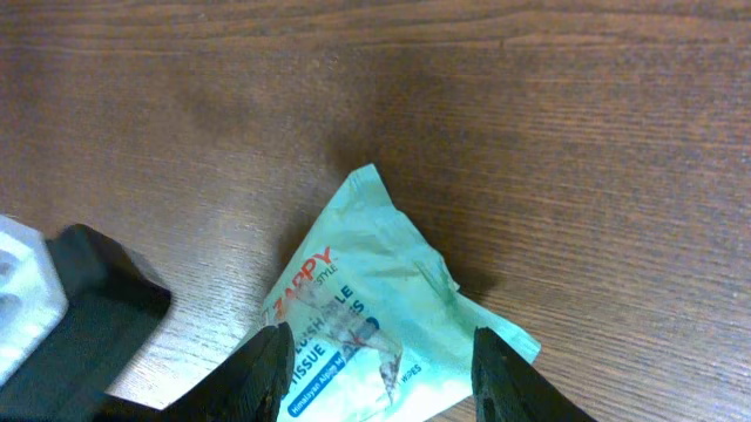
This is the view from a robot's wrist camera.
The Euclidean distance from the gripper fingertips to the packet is 2.7 centimeters.
